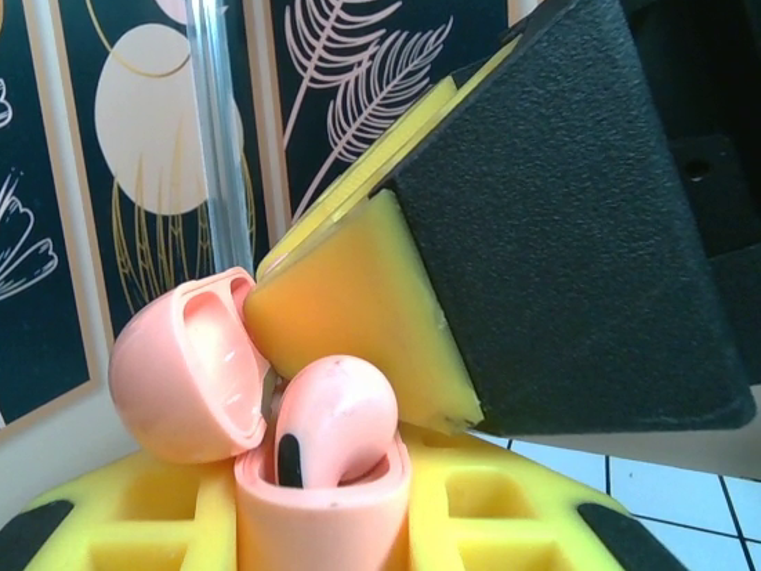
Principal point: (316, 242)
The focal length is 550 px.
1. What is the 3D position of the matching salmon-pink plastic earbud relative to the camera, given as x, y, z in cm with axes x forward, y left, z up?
(6.8, -0.2, -2.1)
